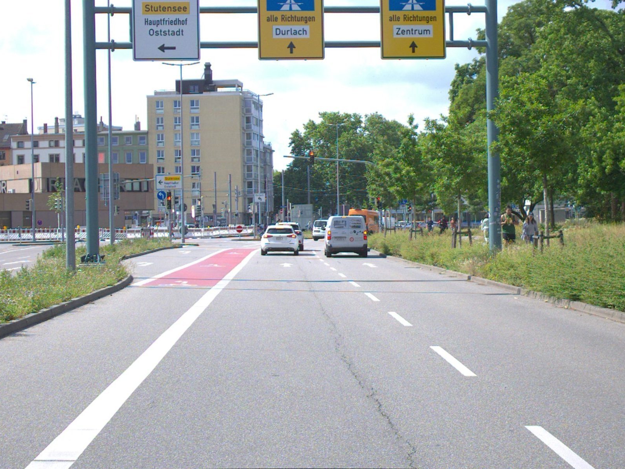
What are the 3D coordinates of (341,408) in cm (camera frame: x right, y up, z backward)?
(22, -135, -1049)

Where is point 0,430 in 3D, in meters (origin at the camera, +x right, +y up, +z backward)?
(-2.16, -1.35, -9.25)

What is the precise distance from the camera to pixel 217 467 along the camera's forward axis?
26.2 feet

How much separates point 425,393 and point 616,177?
53878 mm

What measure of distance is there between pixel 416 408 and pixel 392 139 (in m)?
60.5

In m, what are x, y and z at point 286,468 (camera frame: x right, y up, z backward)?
(-0.16, -1.37, -7.90)

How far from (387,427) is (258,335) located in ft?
24.7

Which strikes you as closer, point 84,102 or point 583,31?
point 84,102

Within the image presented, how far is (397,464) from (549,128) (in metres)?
21.2

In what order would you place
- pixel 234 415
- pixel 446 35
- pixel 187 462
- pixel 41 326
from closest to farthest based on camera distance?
pixel 187 462 → pixel 234 415 → pixel 41 326 → pixel 446 35

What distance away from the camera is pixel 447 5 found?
3560cm

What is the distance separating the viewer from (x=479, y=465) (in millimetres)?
8176

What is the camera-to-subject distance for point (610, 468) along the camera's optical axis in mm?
8115

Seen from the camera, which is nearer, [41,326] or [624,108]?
[41,326]

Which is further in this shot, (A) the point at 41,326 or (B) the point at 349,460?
(A) the point at 41,326

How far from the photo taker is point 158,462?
812 cm

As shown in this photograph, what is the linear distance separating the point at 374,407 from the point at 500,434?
5.11 feet

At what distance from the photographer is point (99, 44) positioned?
34.8 metres

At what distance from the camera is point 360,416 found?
10.1 meters

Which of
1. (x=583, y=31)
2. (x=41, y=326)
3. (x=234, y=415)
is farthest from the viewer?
(x=583, y=31)

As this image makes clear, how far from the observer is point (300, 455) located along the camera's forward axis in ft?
27.5

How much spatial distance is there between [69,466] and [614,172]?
57.3 metres

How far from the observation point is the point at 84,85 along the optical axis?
97.6ft
